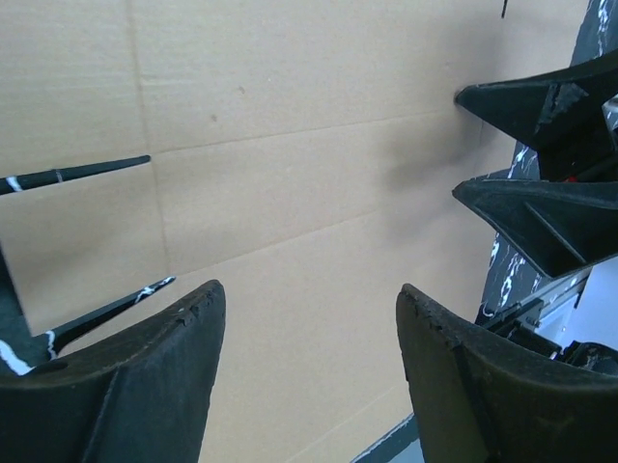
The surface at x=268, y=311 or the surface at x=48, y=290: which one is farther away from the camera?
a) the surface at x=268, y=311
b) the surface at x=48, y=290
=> a
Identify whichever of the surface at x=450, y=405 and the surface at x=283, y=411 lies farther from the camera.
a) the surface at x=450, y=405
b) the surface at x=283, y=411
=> b
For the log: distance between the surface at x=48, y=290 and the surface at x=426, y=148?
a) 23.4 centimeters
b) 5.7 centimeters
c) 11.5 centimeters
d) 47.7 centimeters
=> a
